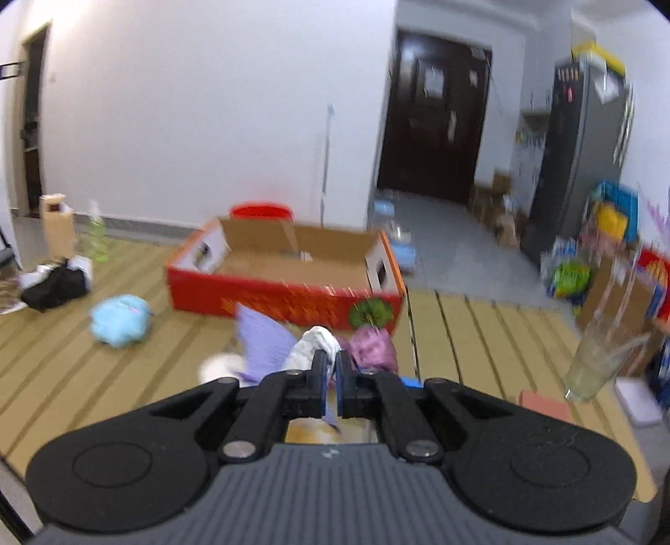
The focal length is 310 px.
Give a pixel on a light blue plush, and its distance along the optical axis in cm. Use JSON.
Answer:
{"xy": [119, 321], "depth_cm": 33.3}

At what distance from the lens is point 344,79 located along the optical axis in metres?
1.321

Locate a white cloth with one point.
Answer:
(315,343)

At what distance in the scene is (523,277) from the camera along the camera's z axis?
2063mm

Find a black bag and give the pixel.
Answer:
(55, 285)

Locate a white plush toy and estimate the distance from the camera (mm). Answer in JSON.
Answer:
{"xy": [220, 364], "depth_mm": 302}

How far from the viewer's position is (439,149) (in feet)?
11.311

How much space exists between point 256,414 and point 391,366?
29.2 cm

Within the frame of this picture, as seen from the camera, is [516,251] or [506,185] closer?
[516,251]

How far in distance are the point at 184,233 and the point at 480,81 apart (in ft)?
11.912

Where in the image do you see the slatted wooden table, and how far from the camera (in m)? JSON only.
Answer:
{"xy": [83, 377], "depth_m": 0.275}

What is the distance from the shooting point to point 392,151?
11.759ft

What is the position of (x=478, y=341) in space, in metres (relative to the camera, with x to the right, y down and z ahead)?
(0.224, 0.092, 0.439)

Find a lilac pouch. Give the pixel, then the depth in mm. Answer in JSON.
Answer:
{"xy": [262, 342], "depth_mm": 273}

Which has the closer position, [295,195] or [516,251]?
[295,195]

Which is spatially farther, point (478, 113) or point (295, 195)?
point (478, 113)

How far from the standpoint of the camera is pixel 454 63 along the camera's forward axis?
113.66 inches

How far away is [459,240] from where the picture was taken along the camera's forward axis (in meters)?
2.617

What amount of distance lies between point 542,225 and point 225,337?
2578mm

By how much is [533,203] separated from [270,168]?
2.217 m

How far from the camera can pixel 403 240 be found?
1856 millimetres

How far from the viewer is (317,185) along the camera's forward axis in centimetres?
158.7

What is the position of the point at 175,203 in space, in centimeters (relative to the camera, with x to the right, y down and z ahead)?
(-98.1, -48.7, 174.6)
